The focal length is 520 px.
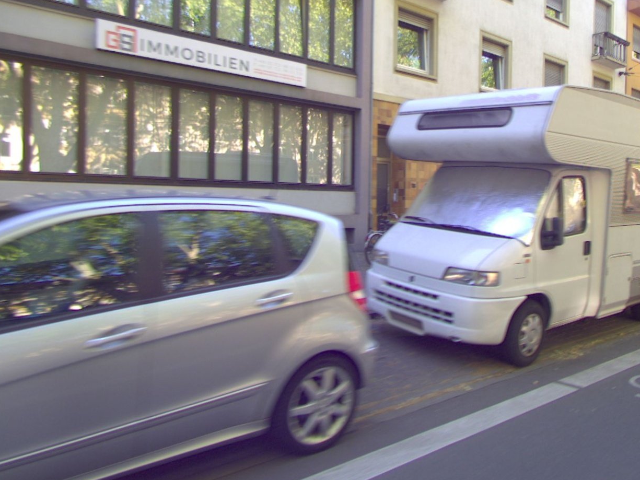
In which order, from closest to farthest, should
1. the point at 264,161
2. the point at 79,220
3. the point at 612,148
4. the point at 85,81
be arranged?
1. the point at 79,220
2. the point at 612,148
3. the point at 85,81
4. the point at 264,161

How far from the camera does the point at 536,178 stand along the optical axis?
5.44 meters

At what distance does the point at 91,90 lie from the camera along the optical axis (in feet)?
32.0

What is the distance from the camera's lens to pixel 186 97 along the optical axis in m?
10.7

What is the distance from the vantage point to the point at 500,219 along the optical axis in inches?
209

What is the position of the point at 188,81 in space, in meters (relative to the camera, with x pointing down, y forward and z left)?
(-3.01, 10.40, 2.56)

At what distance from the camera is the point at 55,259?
387 cm

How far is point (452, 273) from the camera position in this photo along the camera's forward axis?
203 inches

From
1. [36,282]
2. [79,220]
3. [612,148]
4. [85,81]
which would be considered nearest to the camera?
[79,220]

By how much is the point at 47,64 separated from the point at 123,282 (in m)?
6.65

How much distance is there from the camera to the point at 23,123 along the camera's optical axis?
8.95 metres

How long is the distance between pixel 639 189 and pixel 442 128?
271 cm

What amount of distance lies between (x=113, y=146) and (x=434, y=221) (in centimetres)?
680

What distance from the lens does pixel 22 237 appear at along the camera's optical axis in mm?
2560

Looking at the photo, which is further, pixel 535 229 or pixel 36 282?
pixel 535 229

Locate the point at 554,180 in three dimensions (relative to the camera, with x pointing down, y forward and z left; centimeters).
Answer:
(-59, 521, -247)

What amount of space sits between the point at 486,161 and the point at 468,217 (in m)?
0.83

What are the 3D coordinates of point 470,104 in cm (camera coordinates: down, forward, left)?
(-142, 544, -165)

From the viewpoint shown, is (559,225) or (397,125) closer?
(559,225)

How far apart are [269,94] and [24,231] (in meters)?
9.34

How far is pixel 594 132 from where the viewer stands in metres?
5.16

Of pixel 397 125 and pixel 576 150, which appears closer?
pixel 576 150

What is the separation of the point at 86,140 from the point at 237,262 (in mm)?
7127
